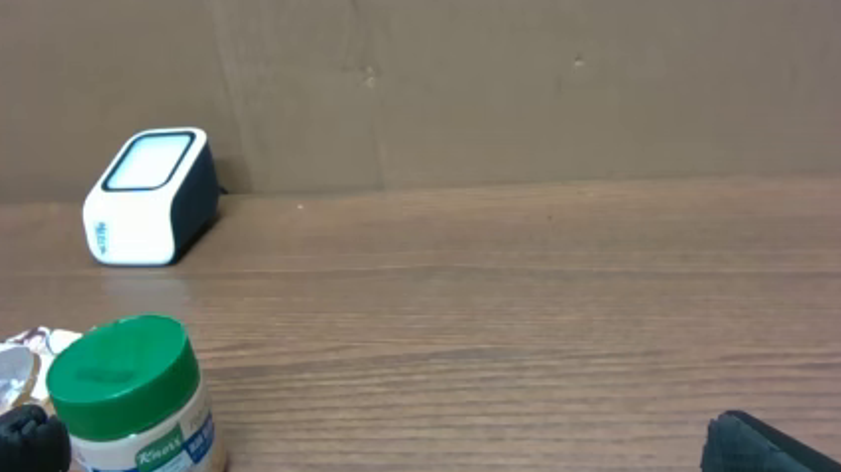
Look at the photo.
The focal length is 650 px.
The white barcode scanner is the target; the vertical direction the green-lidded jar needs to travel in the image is up.
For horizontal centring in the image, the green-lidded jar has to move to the right.
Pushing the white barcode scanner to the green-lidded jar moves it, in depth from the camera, closer
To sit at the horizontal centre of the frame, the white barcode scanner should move right.
